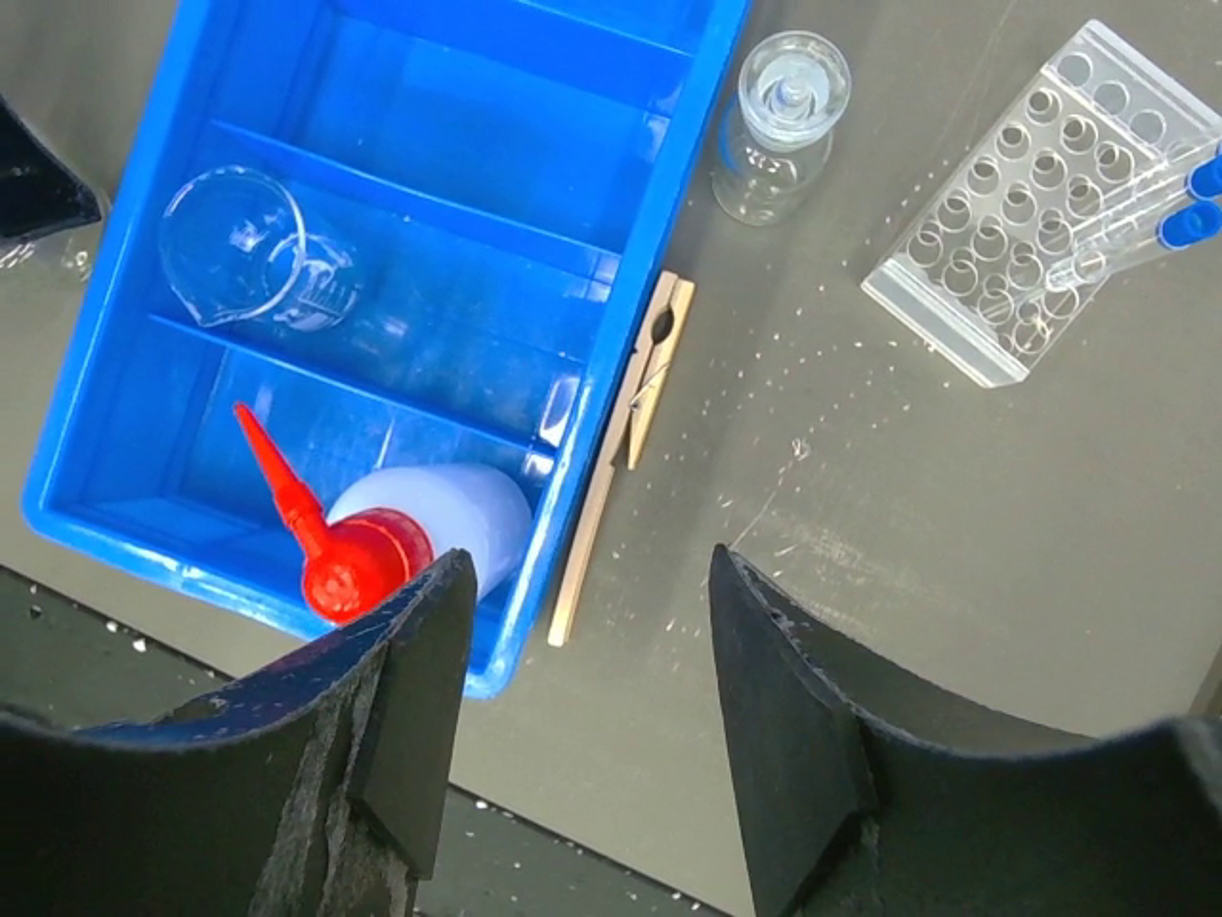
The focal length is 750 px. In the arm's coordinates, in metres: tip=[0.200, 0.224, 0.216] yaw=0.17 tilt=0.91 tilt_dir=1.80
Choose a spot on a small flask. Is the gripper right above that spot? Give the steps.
Small flask: at (774, 138)
Where the gripper would land: (628, 524)
Gap right in the image ≈ 0.053 m
Gap up in the image ≈ 0.140 m
Image right, in the arm's axes = (cos(yaw), sin(yaw)) = (cos(0.17), sin(0.17)) = (0.986, 0.169)
Image up, in the arm's axes = (-sin(yaw), cos(yaw)) = (-0.169, 0.986)
Move = gap right × image right + gap up × image up = 0.053 × (0.986, 0.169) + 0.140 × (-0.169, 0.986) = (0.029, 0.147) m
Goal = tip + move = (0.200, 0.224) + (0.029, 0.147) = (0.229, 0.371) m
Distance to move = √(0.029² + 0.147²) = 0.150 m
Lined up (within 0.02 m)? 0.150 ≥ 0.02, so no
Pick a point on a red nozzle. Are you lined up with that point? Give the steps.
Red nozzle: at (363, 558)
Where the gripper would land: (628, 524)
Gap right in the image ≈ -0.068 m
Gap up in the image ≈ -0.005 m
Image right, in the arm's axes = (cos(yaw), sin(yaw)) = (cos(0.17), sin(0.17)) = (0.986, 0.169)
Image up, in the arm's axes = (-sin(yaw), cos(yaw)) = (-0.169, 0.986)
Move = gap right × image right + gap up × image up = -0.068 × (0.986, 0.169) + (-0.005) × (-0.169, 0.986) = (-0.066, -0.016) m
Goal = tip + move = (0.200, 0.224) + (-0.066, -0.016) = (0.134, 0.208) m
Distance to move = √((-0.066)² + (-0.016)²) = 0.068 m
Lined up (within 0.02 m)? 0.068 ≥ 0.02, so no
